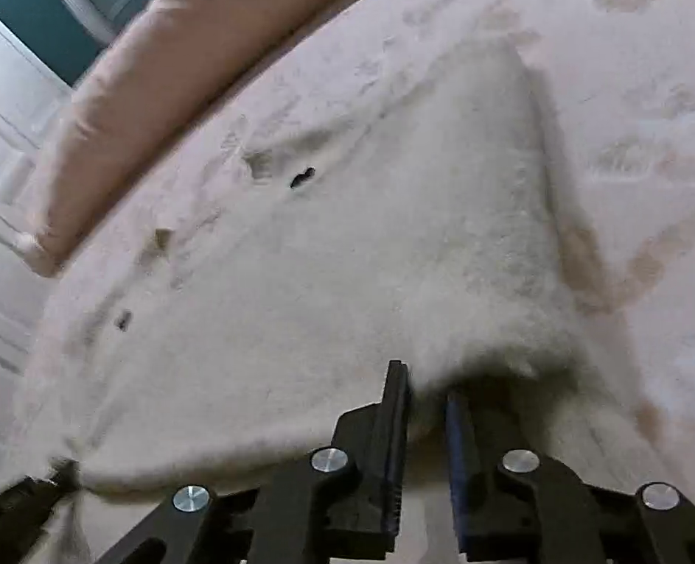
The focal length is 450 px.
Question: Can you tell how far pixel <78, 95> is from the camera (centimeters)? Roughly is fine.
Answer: 66 centimeters.

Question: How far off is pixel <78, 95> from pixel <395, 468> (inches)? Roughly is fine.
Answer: 33 inches.

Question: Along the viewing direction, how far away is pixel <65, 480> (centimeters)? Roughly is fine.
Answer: 26 centimeters.

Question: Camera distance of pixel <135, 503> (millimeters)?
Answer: 212 millimeters.

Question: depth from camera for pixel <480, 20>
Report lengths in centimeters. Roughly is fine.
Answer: 27 centimeters.

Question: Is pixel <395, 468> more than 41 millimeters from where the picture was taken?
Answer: Yes.

